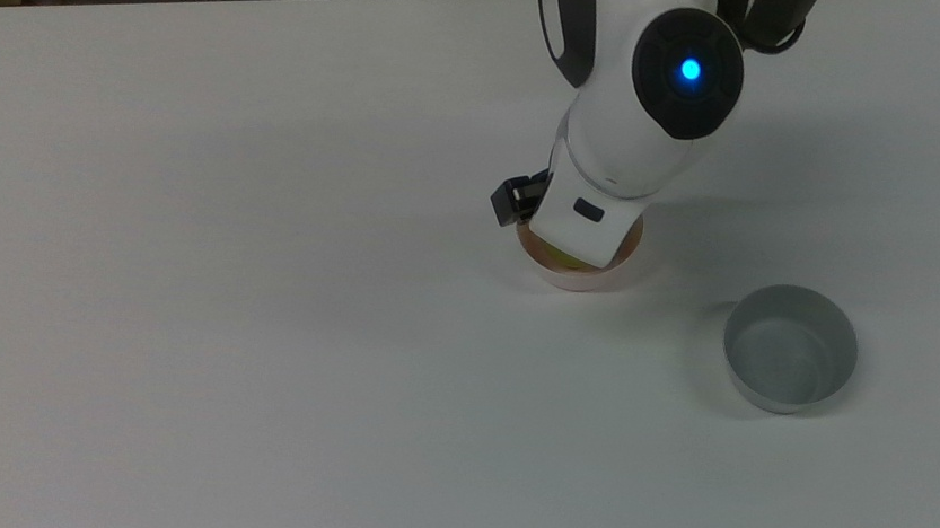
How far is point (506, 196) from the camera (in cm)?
81.1
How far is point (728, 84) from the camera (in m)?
0.58
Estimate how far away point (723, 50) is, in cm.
58.0
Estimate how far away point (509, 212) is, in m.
0.81
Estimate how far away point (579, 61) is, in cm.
62.3
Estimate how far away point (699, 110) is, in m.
0.58
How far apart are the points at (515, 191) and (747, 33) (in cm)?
23.2
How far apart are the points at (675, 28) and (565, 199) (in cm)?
16.7
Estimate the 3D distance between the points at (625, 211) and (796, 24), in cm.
16.8
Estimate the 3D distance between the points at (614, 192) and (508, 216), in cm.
14.9
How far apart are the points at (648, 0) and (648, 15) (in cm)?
1.3
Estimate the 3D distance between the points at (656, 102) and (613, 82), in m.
0.03
